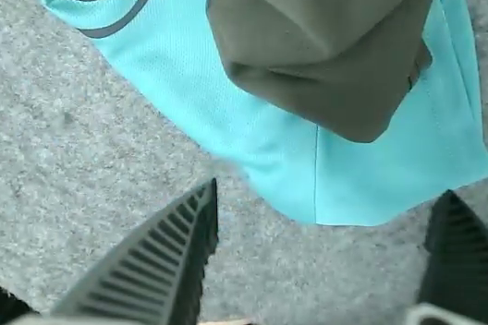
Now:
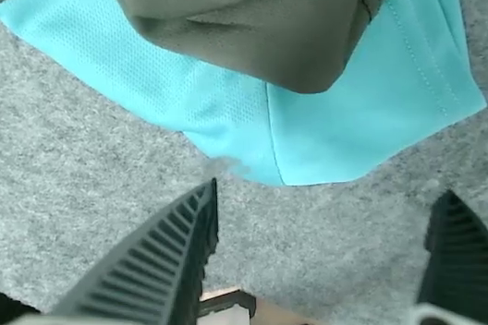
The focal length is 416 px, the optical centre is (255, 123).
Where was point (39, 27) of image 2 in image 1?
[132, 59]
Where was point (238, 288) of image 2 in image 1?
[252, 321]
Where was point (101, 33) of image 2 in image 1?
[184, 71]
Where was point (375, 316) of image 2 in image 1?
out of view
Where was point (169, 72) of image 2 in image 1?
[237, 110]
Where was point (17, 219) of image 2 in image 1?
[59, 229]
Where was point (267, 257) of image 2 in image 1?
[285, 292]
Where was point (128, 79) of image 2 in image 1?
[200, 112]
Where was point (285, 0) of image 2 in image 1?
[353, 64]
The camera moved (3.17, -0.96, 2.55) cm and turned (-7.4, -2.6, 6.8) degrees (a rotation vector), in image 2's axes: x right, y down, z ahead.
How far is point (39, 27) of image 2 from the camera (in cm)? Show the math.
Match in image 1: (132, 59)
Lens distortion: small
Corrected for the turn = (132, 59) rotated by (7.4, 2.6, -6.8) degrees = (139, 18)
Shift in x = 139 − 39 = 100 px
Pixels from centre = 139 − 255 = -116 px
Depth = (focal length × move right − pixels from centre × move ahead) ÷ shift = (416 × 3.17 − (-116) × 2.55) ÷ 100 = (1318.72 − (-295.8)) ÷ 100 = 1614.52 ÷ 100 = 16.1 cm
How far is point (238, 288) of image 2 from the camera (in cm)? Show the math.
Match in image 1: (252, 321)
Lens distortion: small
Corrected for the turn = (252, 321) rotated by (7.4, 2.6, -6.8) degrees = (290, 257)
Shift in x = 290 − 238 = 52 px
Pixels from centre = 290 − 255 = 35 px
Depth = (focal length × move right − pixels from centre × move ahead) ÷ shift = (416 × 3.17 − 35 × 2.55) ÷ 52 = (1318.72 − 89.25) ÷ 52 = 1229.47 ÷ 52 = 23.6 cm
